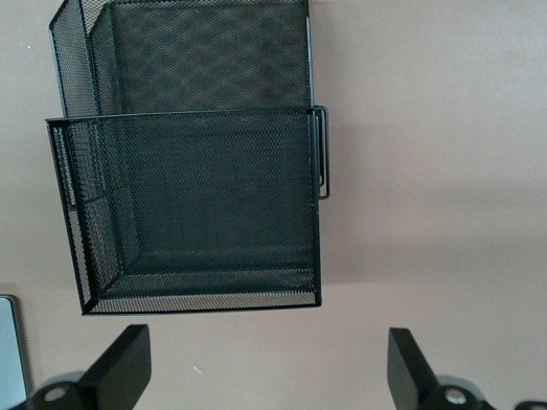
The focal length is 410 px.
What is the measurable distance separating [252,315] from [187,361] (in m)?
0.122

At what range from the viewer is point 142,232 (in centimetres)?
55.6

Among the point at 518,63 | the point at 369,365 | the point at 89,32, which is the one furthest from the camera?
the point at 369,365

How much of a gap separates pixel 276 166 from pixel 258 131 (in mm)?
50

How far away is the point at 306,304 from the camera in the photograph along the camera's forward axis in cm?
41.4

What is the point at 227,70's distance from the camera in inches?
19.81

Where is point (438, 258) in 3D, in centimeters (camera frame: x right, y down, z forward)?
(22.8, 7.4, 54.6)

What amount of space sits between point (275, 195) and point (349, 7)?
25.0 centimetres

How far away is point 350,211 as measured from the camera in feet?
1.765

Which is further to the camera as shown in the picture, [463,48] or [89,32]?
[463,48]

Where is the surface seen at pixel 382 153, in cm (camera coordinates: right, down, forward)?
(14.2, -6.7, 51.6)

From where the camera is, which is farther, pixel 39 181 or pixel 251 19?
pixel 39 181

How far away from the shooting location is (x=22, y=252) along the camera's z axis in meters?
0.583

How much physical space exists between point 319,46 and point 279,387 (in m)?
0.485

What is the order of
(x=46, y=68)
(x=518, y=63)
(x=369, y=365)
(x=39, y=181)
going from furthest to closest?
(x=369, y=365)
(x=39, y=181)
(x=46, y=68)
(x=518, y=63)

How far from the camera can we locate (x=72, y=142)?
0.407m

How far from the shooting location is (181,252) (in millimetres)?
560

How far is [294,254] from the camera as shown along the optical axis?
541mm

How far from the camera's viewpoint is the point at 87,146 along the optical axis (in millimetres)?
433

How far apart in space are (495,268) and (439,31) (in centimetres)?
32.5

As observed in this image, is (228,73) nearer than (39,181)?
Yes

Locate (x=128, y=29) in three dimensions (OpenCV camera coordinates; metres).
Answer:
(-0.178, -0.215, 0.499)

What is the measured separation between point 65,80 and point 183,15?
168 mm
